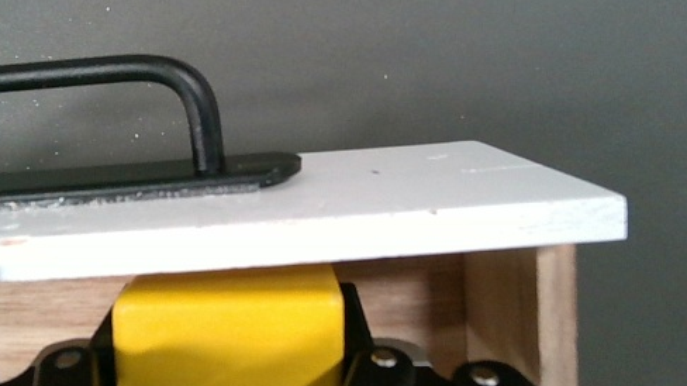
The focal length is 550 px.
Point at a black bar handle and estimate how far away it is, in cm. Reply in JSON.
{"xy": [165, 71], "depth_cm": 14.3}
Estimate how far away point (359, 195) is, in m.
0.13
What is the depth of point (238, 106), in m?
0.29
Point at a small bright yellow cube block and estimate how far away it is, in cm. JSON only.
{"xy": [230, 355], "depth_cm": 11.7}
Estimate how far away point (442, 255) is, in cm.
17.5
